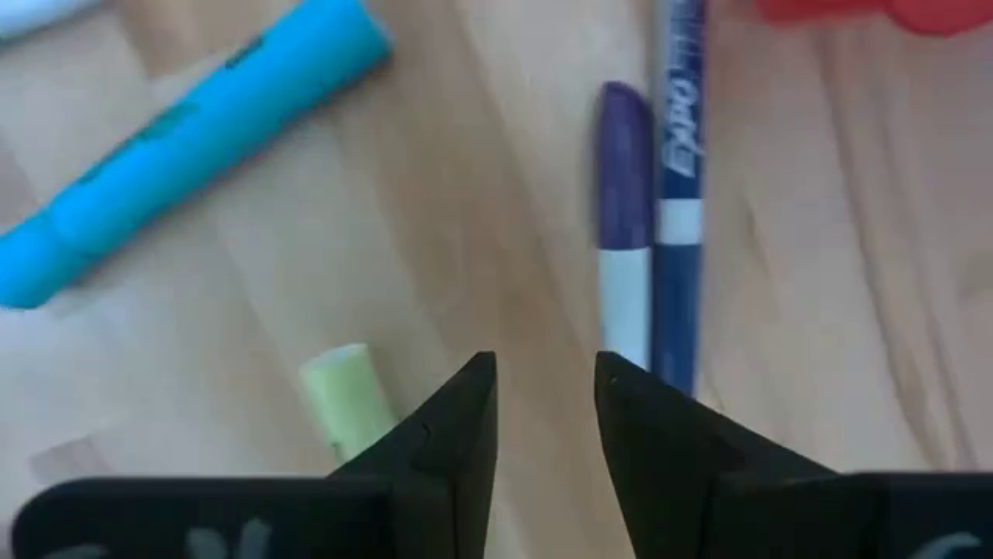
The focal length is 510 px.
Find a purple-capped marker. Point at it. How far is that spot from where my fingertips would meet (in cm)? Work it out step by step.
Where the fingertips would meet: at (546, 368), depth ≈ 10.9 cm
Purple-capped marker: at (626, 124), depth ≈ 11.9 cm
Ahead = object depth - fingertip depth = 11.9 - 10.9 = 1.0 cm
Right of the fingertips ≈ 2.0 cm
Down from the fingertips ≈ -5.6 cm
Total distance = √(ahead² + right² + down²) = √(1.0² + 2.0² + (-5.6)²) = 6.0 cm
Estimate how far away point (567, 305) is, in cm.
13.3
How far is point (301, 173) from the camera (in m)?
0.129
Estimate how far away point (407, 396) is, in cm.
14.0
